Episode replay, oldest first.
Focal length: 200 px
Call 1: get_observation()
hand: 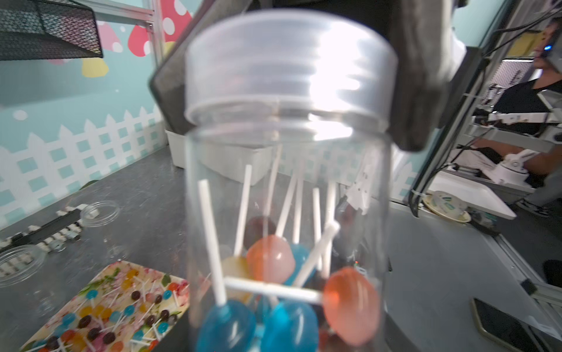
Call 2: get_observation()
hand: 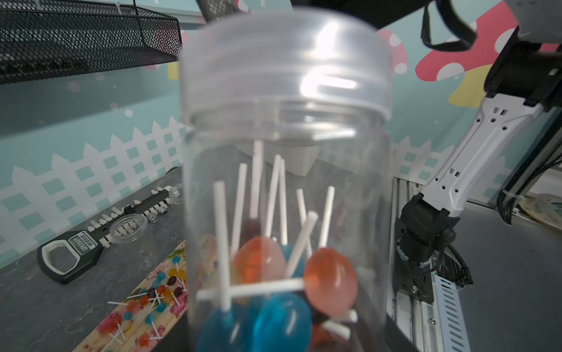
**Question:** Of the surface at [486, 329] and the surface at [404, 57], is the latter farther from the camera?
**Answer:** Yes

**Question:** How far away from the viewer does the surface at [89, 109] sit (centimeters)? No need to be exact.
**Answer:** Approximately 54 cm

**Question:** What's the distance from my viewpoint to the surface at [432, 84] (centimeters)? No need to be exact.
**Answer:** Approximately 57 cm

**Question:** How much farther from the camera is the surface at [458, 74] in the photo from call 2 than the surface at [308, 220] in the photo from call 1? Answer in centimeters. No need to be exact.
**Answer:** 48 cm

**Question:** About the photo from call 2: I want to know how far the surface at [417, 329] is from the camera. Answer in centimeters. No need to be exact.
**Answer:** Approximately 38 cm

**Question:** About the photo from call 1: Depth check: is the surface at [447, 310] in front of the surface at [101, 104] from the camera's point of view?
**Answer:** Yes

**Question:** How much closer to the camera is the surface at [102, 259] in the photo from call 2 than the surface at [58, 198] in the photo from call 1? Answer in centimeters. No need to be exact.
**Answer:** 15 cm

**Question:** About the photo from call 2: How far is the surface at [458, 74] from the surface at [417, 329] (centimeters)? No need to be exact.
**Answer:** Approximately 60 cm

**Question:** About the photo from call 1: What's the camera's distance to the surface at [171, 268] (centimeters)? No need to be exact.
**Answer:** Approximately 41 cm

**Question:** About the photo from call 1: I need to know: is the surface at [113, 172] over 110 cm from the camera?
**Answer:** No

